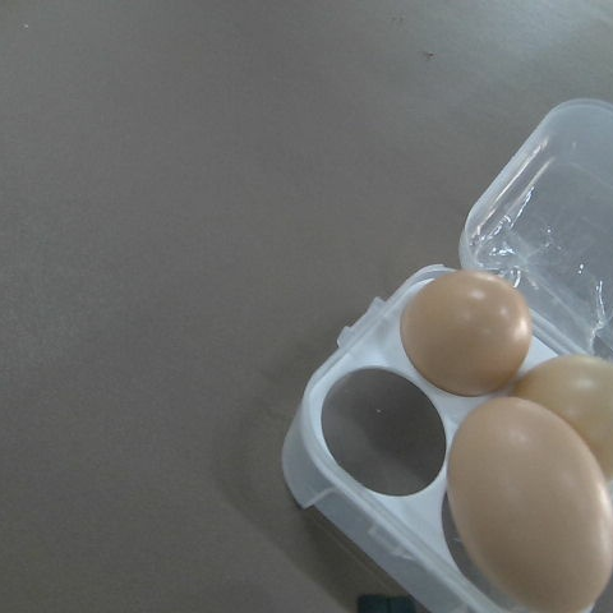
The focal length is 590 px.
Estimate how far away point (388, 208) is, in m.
0.29
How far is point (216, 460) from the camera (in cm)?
19.1
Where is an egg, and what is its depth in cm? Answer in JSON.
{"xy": [528, 492], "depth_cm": 14.7}
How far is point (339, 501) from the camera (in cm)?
17.2
